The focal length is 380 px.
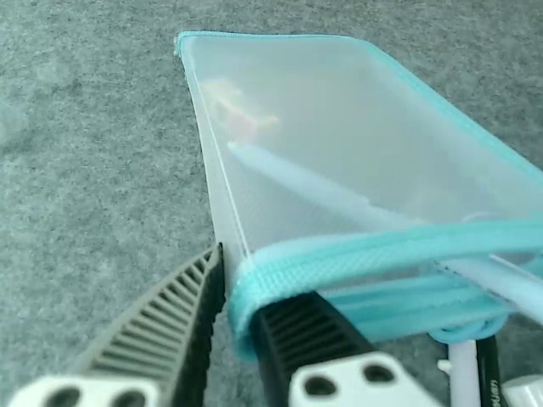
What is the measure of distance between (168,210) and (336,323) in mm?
139

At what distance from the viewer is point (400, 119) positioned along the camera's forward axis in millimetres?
236

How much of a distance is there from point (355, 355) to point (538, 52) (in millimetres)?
323

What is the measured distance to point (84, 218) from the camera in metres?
0.20

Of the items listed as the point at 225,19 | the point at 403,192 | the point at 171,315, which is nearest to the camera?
the point at 171,315

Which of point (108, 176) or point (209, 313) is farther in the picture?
point (108, 176)

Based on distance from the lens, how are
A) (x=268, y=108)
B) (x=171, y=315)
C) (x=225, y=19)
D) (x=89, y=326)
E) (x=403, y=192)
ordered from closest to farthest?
1. (x=171, y=315)
2. (x=89, y=326)
3. (x=403, y=192)
4. (x=268, y=108)
5. (x=225, y=19)

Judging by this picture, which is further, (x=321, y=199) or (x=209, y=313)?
(x=321, y=199)

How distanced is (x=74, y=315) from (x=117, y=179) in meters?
0.07

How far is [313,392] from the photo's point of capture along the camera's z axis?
0.07 metres

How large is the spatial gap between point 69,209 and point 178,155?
2.54 inches

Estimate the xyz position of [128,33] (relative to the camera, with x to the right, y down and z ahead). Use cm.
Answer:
(-9.9, -12.0, 26.8)

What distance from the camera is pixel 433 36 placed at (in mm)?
293

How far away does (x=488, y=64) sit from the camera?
0.928 ft

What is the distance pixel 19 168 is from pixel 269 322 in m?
0.19

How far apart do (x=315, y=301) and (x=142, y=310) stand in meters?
0.04

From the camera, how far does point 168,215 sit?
0.21 metres

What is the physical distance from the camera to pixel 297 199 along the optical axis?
0.18 meters

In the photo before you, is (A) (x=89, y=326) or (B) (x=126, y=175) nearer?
(A) (x=89, y=326)

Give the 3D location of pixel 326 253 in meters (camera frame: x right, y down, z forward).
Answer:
(0.015, 0.013, 0.106)

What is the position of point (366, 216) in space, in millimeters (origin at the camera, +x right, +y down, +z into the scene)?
(47, 5, 186)

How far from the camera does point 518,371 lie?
0.18 meters

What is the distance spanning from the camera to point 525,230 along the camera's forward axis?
0.12 metres
